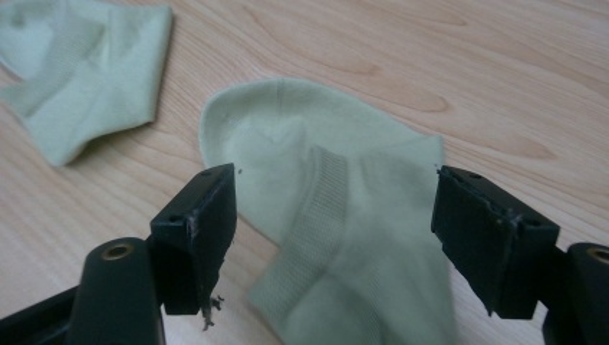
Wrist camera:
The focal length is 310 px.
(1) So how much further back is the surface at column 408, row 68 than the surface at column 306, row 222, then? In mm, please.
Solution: 37 mm
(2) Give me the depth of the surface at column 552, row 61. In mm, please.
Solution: 170 mm
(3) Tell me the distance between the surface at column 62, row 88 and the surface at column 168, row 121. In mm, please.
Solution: 59 mm
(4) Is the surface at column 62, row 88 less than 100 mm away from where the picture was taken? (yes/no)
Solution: no
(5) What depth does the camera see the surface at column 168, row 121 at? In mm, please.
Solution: 162 mm
